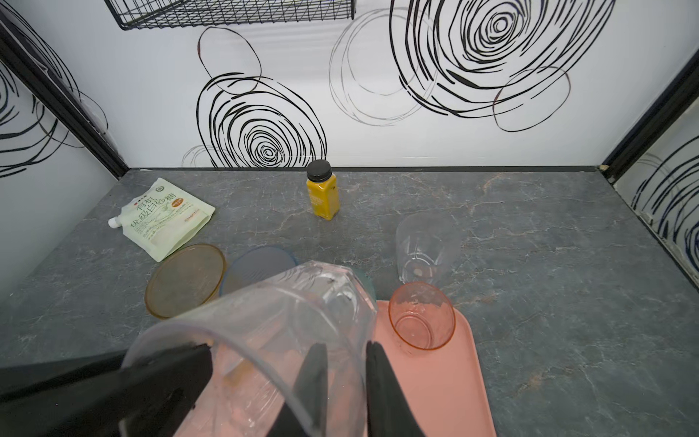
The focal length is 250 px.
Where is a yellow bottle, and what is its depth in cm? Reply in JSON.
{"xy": [321, 182], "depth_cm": 41.7}
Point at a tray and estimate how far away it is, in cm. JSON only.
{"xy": [440, 378], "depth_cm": 30.3}
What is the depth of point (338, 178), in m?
0.554
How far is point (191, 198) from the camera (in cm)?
54.3
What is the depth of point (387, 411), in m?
0.061
